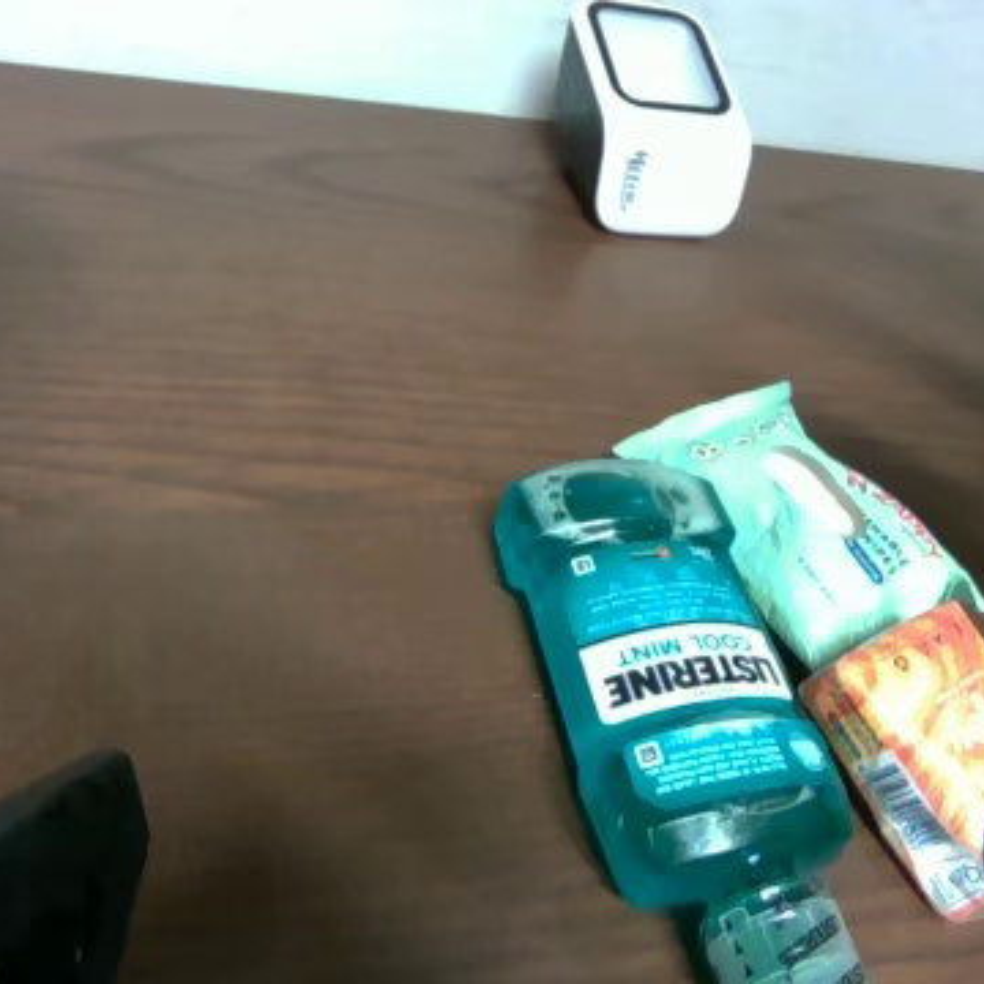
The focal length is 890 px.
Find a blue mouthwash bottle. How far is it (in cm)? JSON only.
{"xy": [709, 780], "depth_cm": 21.2}
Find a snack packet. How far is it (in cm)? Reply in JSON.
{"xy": [927, 720], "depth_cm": 23.7}
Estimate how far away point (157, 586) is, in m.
0.263
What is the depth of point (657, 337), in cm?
42.2
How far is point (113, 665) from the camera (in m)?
0.242
